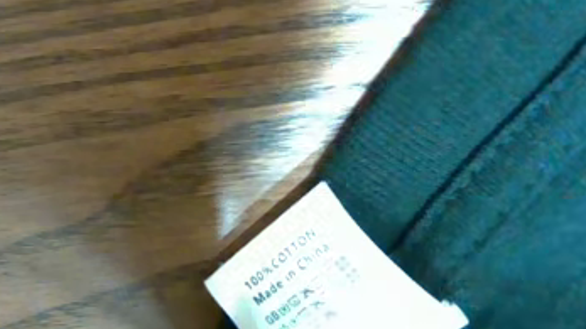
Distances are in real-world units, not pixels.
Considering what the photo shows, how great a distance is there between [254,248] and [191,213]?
0.44 inches

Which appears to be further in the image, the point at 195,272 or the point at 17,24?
the point at 195,272

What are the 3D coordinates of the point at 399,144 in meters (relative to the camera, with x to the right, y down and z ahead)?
(0.015, -0.003, 0.079)

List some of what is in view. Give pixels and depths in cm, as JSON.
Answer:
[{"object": "white tag", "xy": [335, 296], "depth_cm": 8.4}]

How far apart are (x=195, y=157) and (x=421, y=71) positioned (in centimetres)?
3.4

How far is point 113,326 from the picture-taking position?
0.093 m

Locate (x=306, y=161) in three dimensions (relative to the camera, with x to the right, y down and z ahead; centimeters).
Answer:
(0.2, 0.0, 8.2)

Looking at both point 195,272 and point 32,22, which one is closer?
point 32,22

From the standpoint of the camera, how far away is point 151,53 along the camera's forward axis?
0.073 metres

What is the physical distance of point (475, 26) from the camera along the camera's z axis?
74mm

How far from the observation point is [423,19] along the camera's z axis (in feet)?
0.242

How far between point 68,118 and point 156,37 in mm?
18

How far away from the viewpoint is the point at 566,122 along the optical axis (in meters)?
0.079

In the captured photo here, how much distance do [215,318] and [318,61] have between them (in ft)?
0.157

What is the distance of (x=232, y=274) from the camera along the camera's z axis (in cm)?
8.6

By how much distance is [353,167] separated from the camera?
0.080 m

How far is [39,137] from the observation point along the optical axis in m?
0.076
